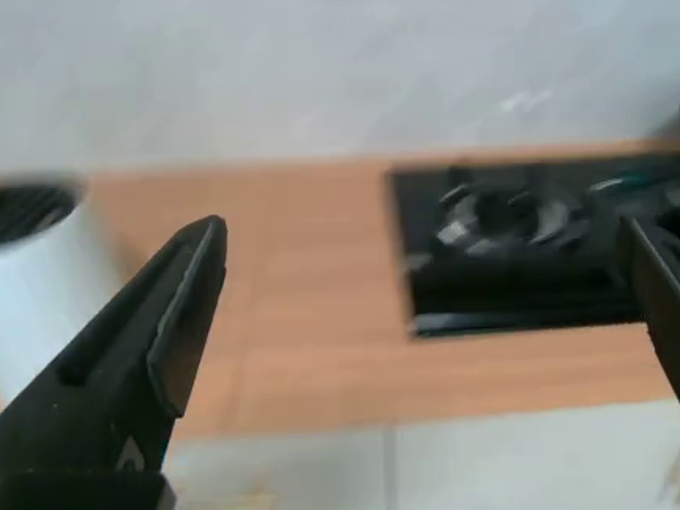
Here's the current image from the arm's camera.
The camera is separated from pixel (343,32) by 30.9 inches.
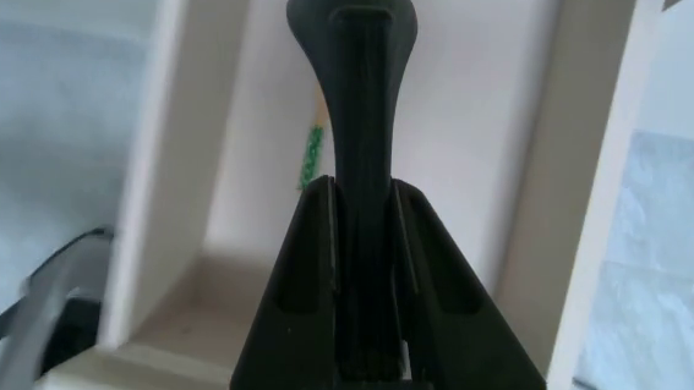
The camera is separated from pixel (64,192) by 33.4 inches.
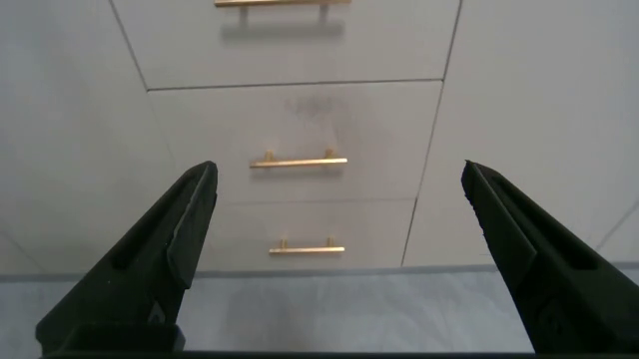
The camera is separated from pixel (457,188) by 22.1 inches.
